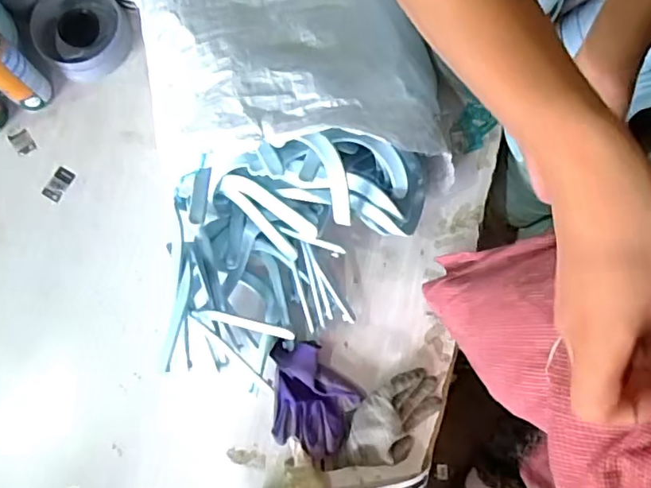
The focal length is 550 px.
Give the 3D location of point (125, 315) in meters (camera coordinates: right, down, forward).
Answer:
(-0.307, 0.109, 0.830)

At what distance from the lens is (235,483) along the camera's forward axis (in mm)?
784

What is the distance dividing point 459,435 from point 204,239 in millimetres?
837

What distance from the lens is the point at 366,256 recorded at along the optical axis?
0.848 meters

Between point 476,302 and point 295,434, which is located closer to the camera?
point 476,302

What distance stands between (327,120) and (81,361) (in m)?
0.524

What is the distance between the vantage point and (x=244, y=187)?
0.730 m

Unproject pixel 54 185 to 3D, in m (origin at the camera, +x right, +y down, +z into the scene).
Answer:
(-0.435, -0.094, 0.864)

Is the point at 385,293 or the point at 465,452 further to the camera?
the point at 465,452

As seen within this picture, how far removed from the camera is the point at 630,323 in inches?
10.73

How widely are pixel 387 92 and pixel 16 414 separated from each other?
706mm

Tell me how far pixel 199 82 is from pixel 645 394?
57.9 centimetres

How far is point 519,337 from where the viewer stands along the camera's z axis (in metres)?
0.463

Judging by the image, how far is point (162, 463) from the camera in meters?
0.795

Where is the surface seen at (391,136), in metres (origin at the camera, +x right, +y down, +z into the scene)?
(0.079, -0.129, 0.660)

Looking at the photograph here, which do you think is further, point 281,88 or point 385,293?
point 385,293

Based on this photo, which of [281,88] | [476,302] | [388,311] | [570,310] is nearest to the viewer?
[570,310]

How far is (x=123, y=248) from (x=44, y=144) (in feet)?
0.728

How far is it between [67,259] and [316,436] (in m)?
0.469

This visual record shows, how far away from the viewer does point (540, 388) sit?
42.1cm

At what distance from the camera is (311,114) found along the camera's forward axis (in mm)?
630

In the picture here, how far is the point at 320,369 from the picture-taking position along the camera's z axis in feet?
2.609

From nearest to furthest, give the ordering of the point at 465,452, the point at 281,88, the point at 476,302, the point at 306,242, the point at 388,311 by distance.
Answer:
the point at 476,302 < the point at 281,88 < the point at 306,242 < the point at 388,311 < the point at 465,452
